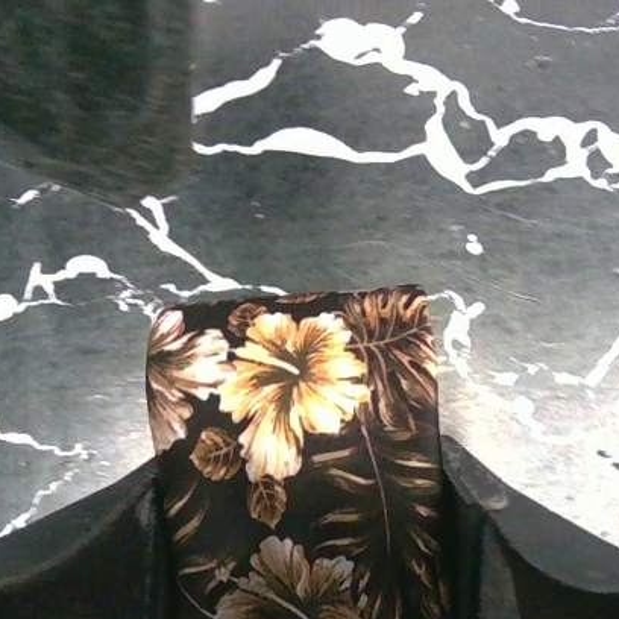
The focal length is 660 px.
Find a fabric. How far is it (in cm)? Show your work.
Position in the image: (295, 424)
Opposite edges: (168, 524), (440, 505)
Apparent size = √((440 - 168)² + (524 - 505)²) = 273 px
Actual size ≈ 4.5 cm
Depth = focal length × actual size / apparent size = 660 × 4.5 / 273 = 10.9 cm
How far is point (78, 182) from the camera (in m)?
0.07
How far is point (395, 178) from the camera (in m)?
0.16
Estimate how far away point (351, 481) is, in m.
0.11
